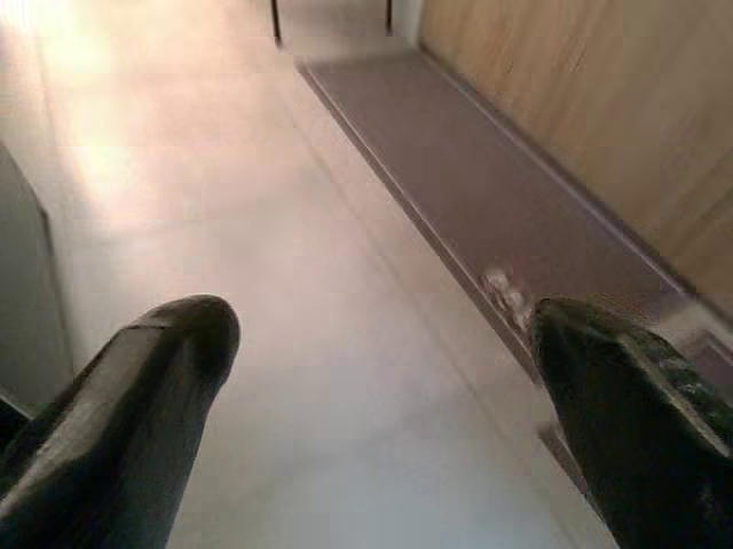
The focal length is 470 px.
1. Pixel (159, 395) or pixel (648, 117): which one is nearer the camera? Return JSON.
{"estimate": "pixel (159, 395)"}
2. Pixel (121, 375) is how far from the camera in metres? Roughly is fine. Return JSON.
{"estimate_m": 0.07}
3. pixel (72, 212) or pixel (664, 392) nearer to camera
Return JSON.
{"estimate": "pixel (664, 392)"}
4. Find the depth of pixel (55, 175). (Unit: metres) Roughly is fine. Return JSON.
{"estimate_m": 0.97}
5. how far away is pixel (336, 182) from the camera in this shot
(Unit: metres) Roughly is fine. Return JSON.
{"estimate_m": 0.99}
